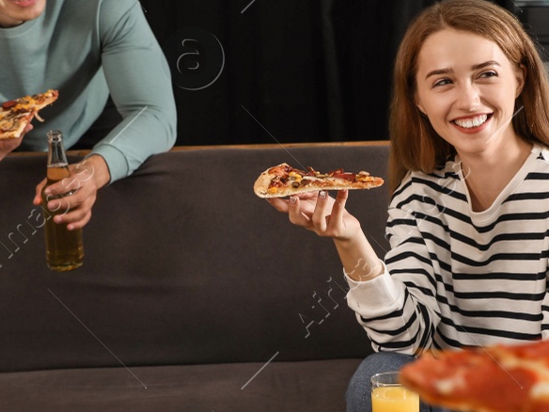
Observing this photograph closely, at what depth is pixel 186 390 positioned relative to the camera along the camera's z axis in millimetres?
2816

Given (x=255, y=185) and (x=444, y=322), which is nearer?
(x=444, y=322)

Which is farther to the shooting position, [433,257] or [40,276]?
[40,276]

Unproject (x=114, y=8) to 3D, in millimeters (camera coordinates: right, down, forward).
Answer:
(-439, -544, 3130)

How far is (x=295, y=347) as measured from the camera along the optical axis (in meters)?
3.02

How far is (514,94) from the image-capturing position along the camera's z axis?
229 centimetres

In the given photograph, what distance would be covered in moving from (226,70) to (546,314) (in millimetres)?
2623

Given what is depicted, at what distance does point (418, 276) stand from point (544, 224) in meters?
0.30

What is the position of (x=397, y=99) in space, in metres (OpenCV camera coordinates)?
(0.28, -0.24, 2.46)

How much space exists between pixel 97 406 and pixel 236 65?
82.0 inches

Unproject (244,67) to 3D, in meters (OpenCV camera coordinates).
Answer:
(-0.11, -0.56, 4.53)

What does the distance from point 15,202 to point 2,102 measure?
338mm

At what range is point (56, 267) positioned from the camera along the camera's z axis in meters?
3.06

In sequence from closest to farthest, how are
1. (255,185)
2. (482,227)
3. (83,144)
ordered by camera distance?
(482,227) < (255,185) < (83,144)

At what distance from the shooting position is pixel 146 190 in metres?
3.07

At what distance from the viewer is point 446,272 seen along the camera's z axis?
238 centimetres

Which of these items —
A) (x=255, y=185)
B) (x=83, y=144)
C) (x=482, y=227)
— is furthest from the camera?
(x=83, y=144)

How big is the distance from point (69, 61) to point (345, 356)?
1.14 meters

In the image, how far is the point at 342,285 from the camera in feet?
9.71

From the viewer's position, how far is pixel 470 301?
7.60 feet

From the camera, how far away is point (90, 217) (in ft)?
10.1

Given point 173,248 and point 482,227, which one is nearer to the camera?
point 482,227

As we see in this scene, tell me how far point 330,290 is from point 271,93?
1.67 m
